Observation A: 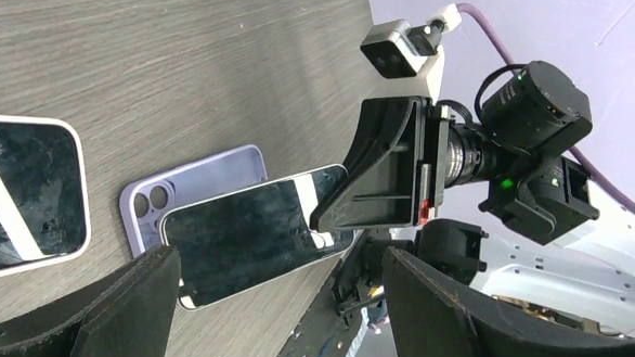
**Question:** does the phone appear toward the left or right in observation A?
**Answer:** Left.

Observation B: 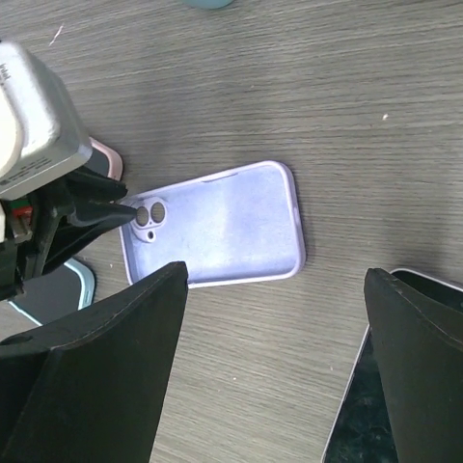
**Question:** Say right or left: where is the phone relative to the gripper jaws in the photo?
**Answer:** Right.

